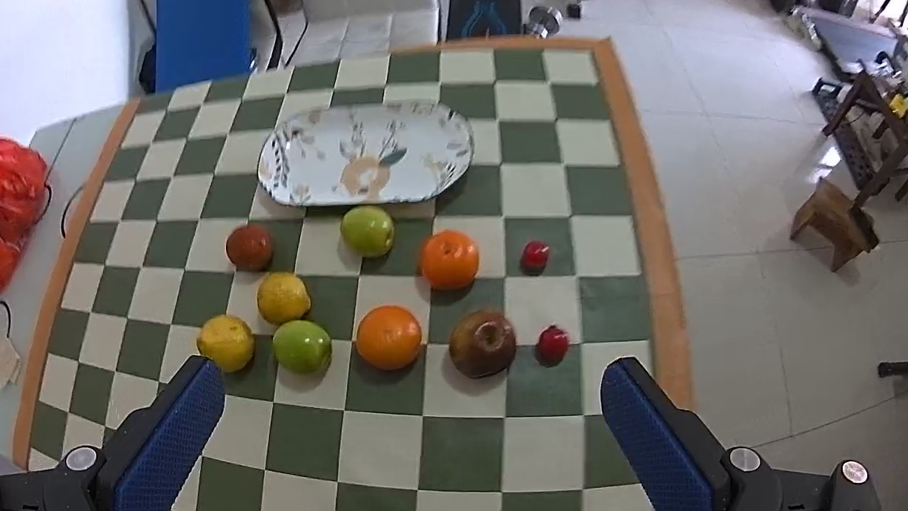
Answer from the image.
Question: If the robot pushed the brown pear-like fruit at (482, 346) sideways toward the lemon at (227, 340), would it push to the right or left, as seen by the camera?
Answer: Left

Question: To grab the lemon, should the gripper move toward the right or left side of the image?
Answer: Left

